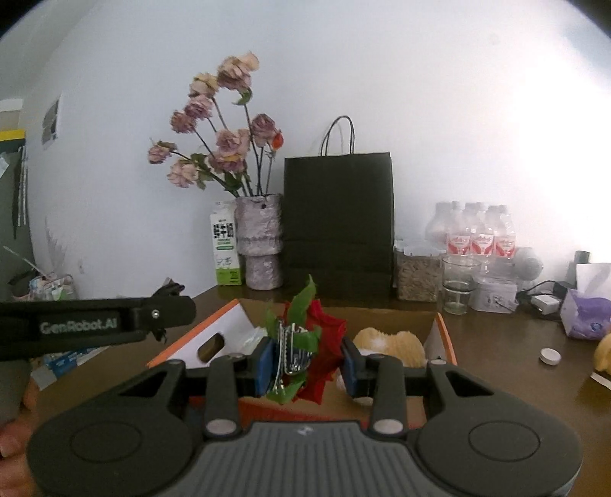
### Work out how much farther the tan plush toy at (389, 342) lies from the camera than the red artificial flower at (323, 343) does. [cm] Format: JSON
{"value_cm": 22}

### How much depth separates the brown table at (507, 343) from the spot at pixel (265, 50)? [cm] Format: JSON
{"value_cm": 25}

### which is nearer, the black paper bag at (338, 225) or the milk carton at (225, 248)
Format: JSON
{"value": "black paper bag"}

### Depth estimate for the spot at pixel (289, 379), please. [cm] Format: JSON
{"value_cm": 13}

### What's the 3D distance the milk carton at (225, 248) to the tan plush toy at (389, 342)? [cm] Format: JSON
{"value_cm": 55}

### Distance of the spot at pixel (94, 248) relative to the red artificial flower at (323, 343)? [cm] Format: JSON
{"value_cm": 154}

